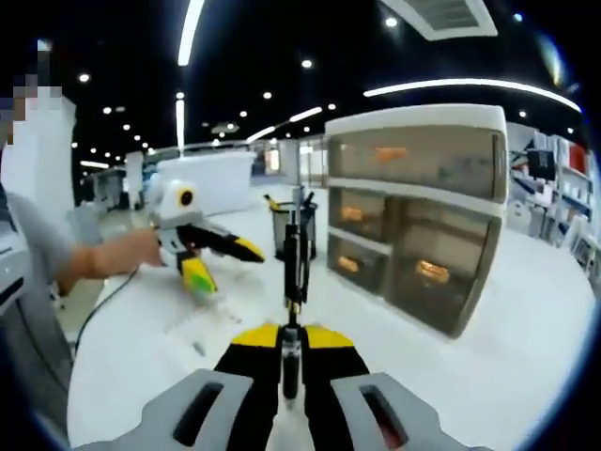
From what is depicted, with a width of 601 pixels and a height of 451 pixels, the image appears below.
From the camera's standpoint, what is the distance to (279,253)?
36.7 centimetres

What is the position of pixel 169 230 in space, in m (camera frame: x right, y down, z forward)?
(-0.180, -0.002, 0.244)

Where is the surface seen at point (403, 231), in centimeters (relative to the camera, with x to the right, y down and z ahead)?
(11.2, -0.1, 18.5)

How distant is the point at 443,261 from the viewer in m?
0.149

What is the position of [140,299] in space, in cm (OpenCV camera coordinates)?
(-24.9, 10.7, 23.5)

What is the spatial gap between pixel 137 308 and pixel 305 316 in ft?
0.818

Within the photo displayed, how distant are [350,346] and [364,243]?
0.568 feet

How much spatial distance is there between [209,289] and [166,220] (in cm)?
12.6

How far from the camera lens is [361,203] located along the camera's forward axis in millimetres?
230

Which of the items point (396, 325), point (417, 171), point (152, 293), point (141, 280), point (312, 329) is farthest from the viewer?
point (141, 280)

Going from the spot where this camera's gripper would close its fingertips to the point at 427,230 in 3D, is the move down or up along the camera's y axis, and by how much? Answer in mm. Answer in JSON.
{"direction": "up", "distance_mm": 57}

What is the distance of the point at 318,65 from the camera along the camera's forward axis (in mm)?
2431

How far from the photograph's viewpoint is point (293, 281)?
0.376 ft

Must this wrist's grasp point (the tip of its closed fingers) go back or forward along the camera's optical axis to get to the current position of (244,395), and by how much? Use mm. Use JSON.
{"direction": "back", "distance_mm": 82}

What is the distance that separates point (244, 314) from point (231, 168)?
66.5cm

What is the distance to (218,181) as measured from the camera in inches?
28.85

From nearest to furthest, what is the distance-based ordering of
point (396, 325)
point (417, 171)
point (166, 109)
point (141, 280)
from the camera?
point (417, 171)
point (396, 325)
point (141, 280)
point (166, 109)

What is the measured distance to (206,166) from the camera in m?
0.682

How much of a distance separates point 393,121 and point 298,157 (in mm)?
5494

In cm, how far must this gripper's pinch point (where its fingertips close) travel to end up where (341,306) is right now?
12.2

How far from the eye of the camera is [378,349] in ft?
0.526

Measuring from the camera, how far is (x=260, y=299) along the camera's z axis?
0.257m

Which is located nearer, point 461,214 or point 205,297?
point 461,214

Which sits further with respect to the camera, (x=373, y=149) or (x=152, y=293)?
(x=152, y=293)

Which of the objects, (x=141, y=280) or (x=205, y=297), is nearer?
(x=205, y=297)

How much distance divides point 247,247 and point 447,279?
0.246 m

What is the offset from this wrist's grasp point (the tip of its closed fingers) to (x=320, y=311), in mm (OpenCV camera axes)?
(20, 41, 101)
